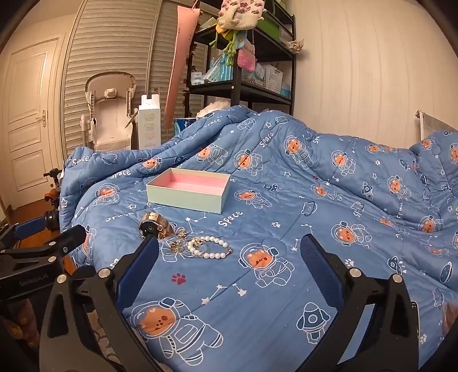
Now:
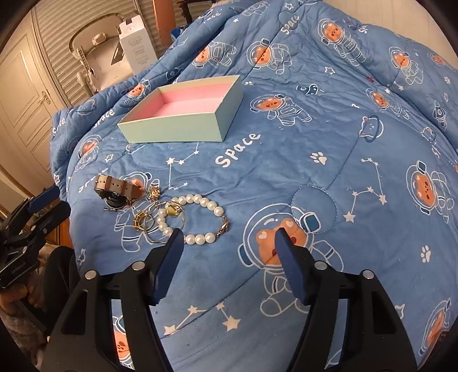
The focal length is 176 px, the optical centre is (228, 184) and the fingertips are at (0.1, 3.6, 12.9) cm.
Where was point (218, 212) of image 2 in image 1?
[225, 245]
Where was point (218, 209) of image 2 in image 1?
[225, 243]
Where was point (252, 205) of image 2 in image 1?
[242, 243]
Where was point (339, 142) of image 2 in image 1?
[288, 217]
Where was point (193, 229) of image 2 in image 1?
[212, 252]
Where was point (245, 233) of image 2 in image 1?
[241, 254]
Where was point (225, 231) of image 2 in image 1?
[230, 253]
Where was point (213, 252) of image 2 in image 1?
[225, 262]
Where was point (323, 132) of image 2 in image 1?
[279, 212]
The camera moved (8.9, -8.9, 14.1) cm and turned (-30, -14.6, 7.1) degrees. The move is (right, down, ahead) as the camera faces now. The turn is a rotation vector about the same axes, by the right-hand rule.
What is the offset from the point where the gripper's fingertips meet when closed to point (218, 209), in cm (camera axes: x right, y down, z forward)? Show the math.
In image 1: (225, 243)
Lens distortion: too large to triangulate
Estimated depth ≈ 17.4 cm
Right of the camera = (x − centre x) × depth / focal length = (218 − 228) × 17.4 / 176 = -1.0 cm
Down from the camera = (y − centre y) × depth / focal length = (209 − 184) × 17.4 / 176 = 2.5 cm
From the fingertips = (right, down, depth) − fingertips = (-1.0, 2.5, 17.4) − (0.1, 3.6, 12.9) = (-1.1, -1.1, 4.5) cm
Would closing now pinch that exact spot? no
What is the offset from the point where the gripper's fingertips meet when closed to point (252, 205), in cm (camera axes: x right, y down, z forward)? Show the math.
In image 1: (242, 243)
Lens distortion: too large to triangulate
Estimated depth ≈ 17.4 cm
Right of the camera = (x − centre x) × depth / focal length = (252 − 228) × 17.4 / 176 = 2.4 cm
Down from the camera = (y − centre y) × depth / focal length = (205 − 184) × 17.4 / 176 = 2.1 cm
From the fingertips = (right, down, depth) − fingertips = (2.4, 2.1, 17.4) − (0.1, 3.6, 12.9) = (2.3, -1.5, 4.5) cm
Would closing now pinch that exact spot? no
